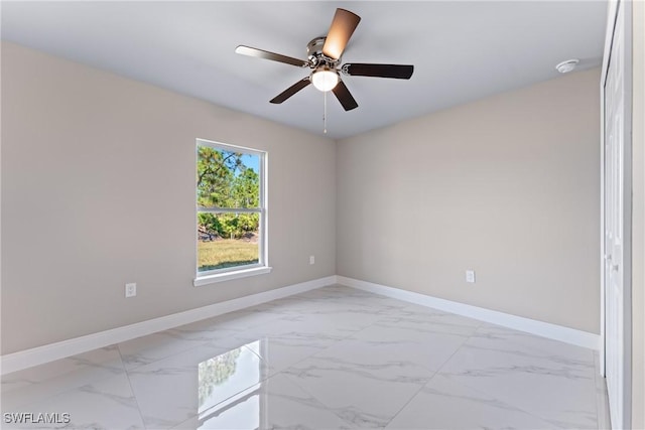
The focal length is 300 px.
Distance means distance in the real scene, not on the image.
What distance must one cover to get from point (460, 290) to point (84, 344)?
3580 millimetres

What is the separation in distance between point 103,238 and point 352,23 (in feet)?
8.36

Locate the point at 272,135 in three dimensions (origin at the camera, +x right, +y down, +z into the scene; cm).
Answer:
(-64, -103, 386)

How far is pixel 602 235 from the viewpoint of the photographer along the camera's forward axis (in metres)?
2.15

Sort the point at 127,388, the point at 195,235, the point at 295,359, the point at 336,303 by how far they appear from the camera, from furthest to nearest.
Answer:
the point at 336,303
the point at 195,235
the point at 295,359
the point at 127,388

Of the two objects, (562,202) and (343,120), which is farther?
(343,120)

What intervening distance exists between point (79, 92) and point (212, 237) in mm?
1732

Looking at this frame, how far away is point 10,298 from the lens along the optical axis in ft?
7.02

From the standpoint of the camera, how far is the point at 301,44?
213 centimetres

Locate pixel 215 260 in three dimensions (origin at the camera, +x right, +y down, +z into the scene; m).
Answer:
(-1.23, 0.52, 3.42)

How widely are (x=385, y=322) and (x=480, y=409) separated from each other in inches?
54.0

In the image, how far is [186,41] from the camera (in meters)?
2.10

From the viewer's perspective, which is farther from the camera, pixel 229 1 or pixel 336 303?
pixel 336 303

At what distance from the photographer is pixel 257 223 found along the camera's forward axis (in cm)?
383

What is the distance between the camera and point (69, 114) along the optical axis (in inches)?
93.7

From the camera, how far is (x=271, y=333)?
9.24 ft

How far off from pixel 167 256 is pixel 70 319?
0.86 meters

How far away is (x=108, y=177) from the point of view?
8.45ft

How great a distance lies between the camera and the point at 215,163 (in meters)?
3.41

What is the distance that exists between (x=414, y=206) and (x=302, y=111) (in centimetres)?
178

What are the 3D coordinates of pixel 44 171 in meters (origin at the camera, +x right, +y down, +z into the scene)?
(-2.11, -0.33, 2.27)

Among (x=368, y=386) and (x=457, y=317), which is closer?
(x=368, y=386)

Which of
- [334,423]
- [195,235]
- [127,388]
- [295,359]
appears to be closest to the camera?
[334,423]
